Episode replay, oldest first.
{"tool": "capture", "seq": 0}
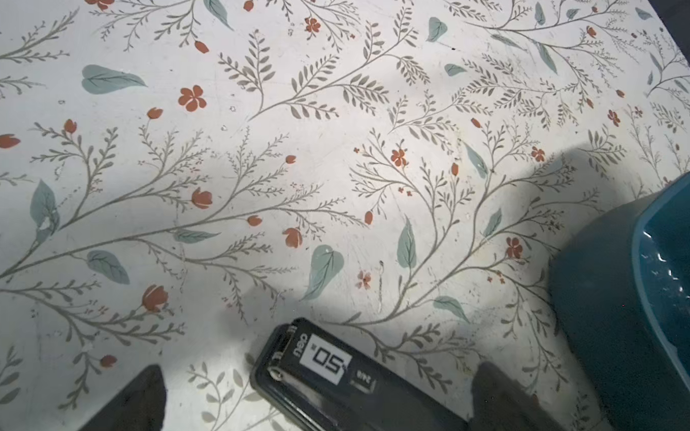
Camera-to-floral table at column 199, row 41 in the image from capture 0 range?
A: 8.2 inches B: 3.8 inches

A

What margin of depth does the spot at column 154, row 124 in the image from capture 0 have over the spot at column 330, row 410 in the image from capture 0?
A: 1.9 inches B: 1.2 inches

B

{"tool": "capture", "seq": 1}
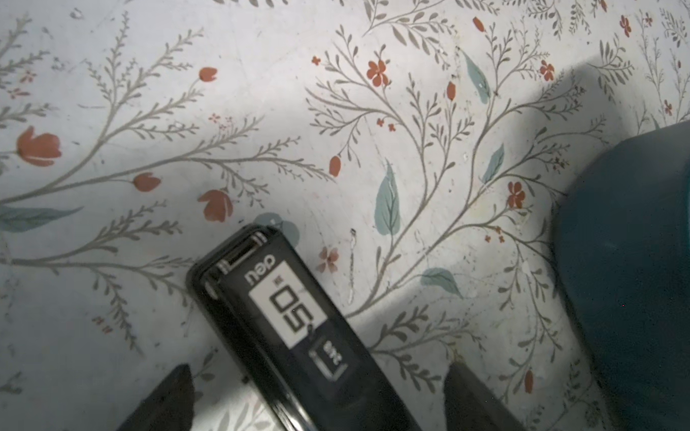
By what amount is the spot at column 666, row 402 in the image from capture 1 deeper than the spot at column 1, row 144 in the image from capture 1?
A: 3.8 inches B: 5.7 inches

A

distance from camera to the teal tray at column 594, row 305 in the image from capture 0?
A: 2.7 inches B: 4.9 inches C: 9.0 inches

C

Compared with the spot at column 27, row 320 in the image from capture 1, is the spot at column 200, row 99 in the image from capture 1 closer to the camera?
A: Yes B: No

B

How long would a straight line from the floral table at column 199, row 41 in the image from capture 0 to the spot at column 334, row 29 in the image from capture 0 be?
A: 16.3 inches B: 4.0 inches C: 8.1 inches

B

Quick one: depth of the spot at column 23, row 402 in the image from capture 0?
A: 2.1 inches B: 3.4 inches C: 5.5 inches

C

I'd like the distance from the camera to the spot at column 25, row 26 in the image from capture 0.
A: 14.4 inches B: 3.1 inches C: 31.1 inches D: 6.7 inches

D

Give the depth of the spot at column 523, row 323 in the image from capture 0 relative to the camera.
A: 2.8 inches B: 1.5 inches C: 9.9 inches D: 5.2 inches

C

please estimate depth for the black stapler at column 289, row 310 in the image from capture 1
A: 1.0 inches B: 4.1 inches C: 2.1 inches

B

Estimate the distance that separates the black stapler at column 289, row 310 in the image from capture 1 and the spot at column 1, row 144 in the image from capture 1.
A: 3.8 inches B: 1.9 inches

A

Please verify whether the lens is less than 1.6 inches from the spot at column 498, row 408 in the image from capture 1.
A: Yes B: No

B

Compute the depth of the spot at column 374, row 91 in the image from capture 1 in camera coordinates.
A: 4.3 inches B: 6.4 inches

B

